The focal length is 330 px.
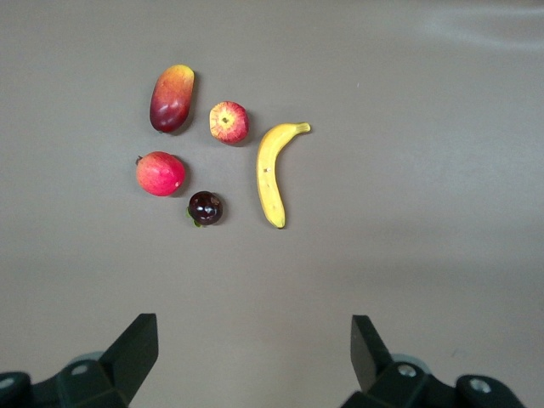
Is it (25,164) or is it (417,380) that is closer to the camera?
(417,380)

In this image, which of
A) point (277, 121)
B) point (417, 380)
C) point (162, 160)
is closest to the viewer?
point (417, 380)

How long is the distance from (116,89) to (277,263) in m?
0.441

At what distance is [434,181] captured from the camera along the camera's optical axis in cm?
59.4

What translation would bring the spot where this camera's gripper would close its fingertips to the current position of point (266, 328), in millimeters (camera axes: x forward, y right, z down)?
(459, -5, 167)

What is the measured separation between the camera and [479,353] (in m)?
0.609

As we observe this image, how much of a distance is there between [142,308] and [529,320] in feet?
2.382

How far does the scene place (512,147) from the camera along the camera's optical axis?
0.585 m

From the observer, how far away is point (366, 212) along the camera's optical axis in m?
0.603

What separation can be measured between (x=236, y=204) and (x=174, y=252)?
150mm

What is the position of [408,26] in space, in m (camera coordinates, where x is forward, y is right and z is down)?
(0.580, 0.238, -0.321)

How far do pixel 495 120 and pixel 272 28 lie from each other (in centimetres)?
43.2

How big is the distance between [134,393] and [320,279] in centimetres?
50.8

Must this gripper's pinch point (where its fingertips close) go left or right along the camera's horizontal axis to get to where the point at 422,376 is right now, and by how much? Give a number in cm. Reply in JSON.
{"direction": "right", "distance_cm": 5.6}

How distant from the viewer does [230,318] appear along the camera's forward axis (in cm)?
62.6

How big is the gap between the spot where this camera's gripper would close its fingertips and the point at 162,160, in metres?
0.455

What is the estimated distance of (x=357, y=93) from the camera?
591 millimetres

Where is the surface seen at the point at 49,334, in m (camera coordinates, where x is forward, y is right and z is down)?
(0.643, -0.443, 0.250)

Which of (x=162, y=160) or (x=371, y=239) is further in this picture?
(x=371, y=239)

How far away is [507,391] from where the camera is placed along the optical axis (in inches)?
3.71

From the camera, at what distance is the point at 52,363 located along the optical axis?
0.647m

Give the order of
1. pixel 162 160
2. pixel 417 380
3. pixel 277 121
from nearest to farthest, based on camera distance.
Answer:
pixel 417 380 → pixel 162 160 → pixel 277 121

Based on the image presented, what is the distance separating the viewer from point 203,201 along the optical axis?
1.862 feet

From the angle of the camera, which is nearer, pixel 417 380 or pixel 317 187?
pixel 417 380

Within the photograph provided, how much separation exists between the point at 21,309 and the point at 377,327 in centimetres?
69.1

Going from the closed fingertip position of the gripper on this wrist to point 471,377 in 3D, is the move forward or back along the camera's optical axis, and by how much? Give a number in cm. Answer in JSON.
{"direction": "back", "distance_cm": 6.4}

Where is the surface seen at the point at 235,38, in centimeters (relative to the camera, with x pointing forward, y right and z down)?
(59.5, -7.2, -30.7)
